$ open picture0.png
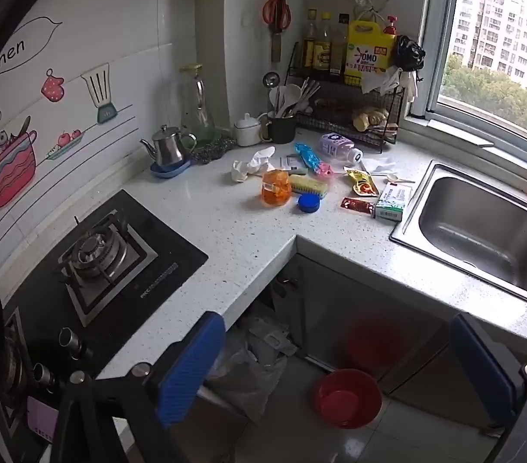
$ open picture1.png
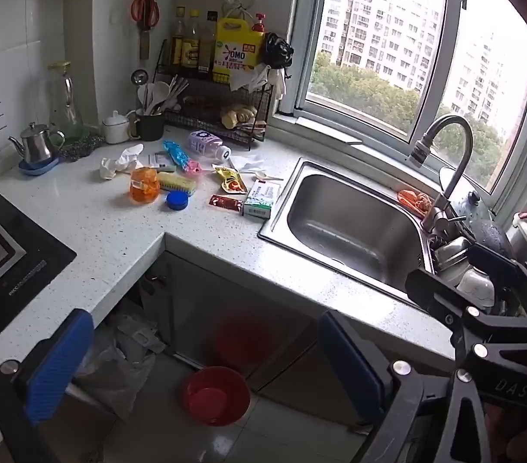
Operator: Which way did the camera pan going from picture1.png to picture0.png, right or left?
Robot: Left
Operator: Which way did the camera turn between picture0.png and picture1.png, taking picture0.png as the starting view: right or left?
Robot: Right
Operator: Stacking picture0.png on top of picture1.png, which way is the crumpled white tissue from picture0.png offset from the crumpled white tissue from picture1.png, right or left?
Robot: Right
